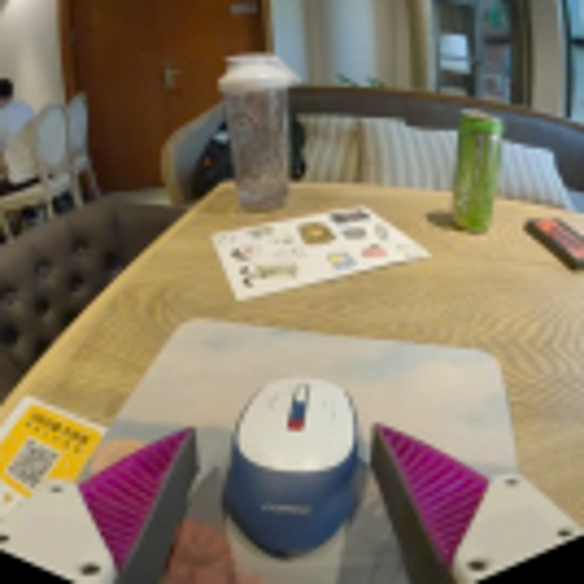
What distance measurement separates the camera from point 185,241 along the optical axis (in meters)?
0.461

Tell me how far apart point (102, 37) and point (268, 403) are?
3.662m

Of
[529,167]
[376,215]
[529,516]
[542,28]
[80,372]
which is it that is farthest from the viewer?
[542,28]

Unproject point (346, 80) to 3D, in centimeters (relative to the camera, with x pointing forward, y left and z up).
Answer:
(224.9, -37.7, 140.5)

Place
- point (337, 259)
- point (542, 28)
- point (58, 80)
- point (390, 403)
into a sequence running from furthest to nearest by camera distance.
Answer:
1. point (58, 80)
2. point (542, 28)
3. point (337, 259)
4. point (390, 403)

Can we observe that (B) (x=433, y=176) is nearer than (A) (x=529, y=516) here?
No

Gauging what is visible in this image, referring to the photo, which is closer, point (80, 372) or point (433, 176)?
point (80, 372)

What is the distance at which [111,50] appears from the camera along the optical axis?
8.424ft

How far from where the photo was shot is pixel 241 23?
2476mm

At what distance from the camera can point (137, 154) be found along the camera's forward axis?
3.088m

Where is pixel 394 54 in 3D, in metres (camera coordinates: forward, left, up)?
(2.363, -0.783, 1.758)

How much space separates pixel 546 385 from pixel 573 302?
14.2cm

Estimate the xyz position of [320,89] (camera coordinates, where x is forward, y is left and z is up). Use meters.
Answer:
(1.446, -0.127, 0.852)

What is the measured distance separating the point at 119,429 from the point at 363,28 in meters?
2.930

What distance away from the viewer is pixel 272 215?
0.514 m

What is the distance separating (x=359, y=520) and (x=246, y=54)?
3192mm

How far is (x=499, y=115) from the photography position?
123.4 centimetres

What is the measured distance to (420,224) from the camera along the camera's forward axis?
1.550 feet

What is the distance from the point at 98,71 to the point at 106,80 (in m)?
0.138

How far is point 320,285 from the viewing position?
1.191 ft

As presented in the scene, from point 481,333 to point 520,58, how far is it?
2854 millimetres

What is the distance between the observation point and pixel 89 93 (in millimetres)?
2777

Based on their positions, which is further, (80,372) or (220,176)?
(220,176)
